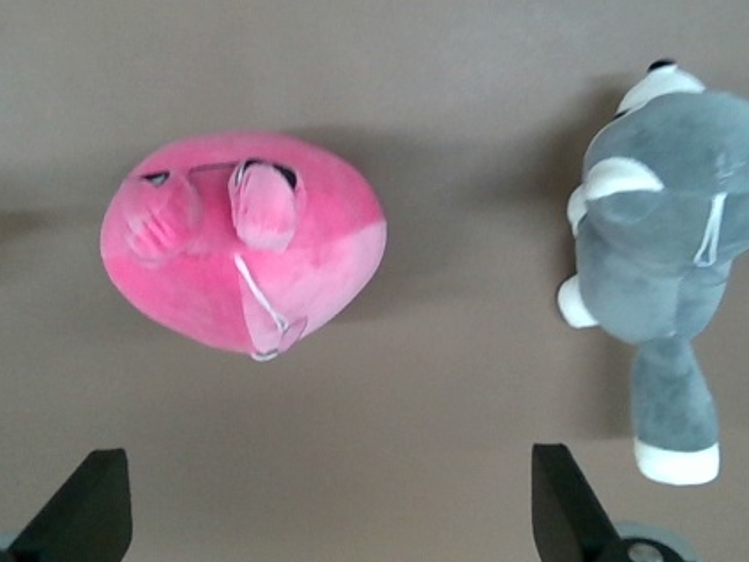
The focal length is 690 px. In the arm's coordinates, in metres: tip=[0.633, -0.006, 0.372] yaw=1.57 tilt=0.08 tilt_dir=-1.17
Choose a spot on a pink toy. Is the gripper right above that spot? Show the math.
Pink toy: pixel (241, 237)
Where the gripper would land: (392, 215)
Gap right in the image ≈ -0.074 m
Gap up in the image ≈ 0.015 m (as if seen from straight overhead; perspective puts the point's pixel below the landing spot)
Image right, in the arm's axes = (cos(yaw), sin(yaw)) = (cos(1.57), sin(1.57)) = (0.001, 1.000)
Image up, in the arm's axes = (-sin(yaw), cos(yaw)) = (-1.000, 0.001)
Move = gap right * image right + gap up * image up = -0.074 * (0.001, 1.000) + 0.015 * (-1.000, 0.001) = (-0.015, -0.074) m
New position = tip + move = (0.633, -0.006) + (-0.015, -0.074) = (0.618, -0.080) m
Length of the move = sqrt((-0.015)^2 + (-0.074)^2) = 0.076 m
Lined up (within 0.02 m)? 0.076 >= 0.02, so no
